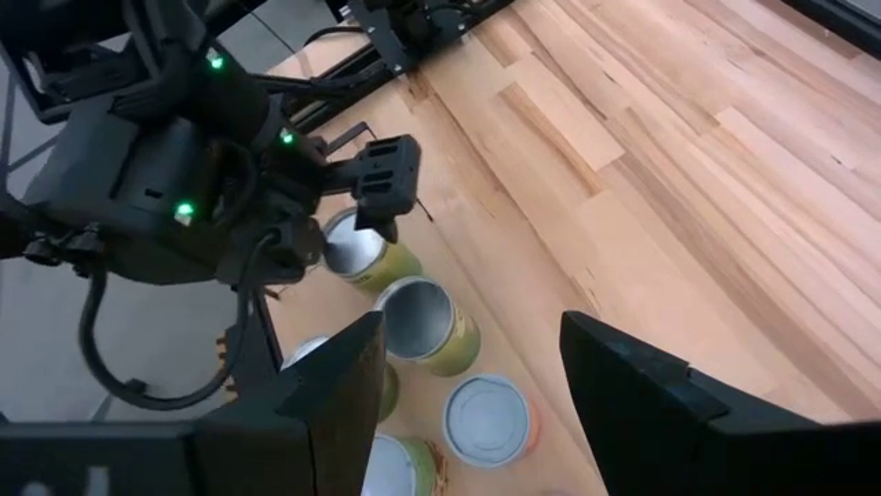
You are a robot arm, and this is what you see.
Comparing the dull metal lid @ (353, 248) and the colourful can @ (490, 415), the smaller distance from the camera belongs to the colourful can.
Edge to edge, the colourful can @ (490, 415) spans 68 millimeters.
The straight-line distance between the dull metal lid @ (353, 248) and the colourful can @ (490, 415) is 183 millimeters.
